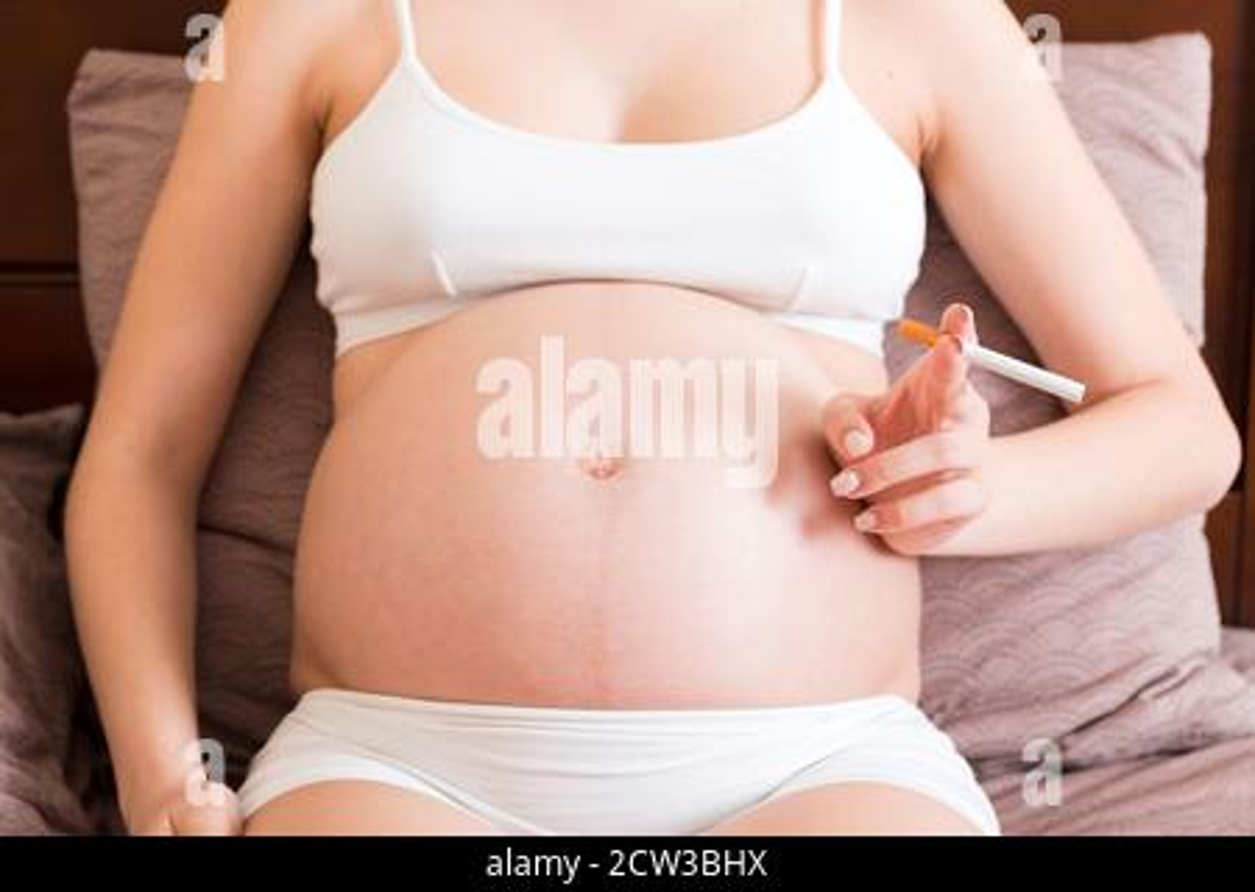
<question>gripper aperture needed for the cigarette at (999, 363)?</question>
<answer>0.008 meters</answer>
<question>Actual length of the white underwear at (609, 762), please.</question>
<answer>My estimate is 0.311 meters.</answer>
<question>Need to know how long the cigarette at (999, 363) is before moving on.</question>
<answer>I make the cigarette at (999, 363) about 0.086 meters.</answer>
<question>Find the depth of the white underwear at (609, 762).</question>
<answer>Somewhere near 1.100 meters.</answer>
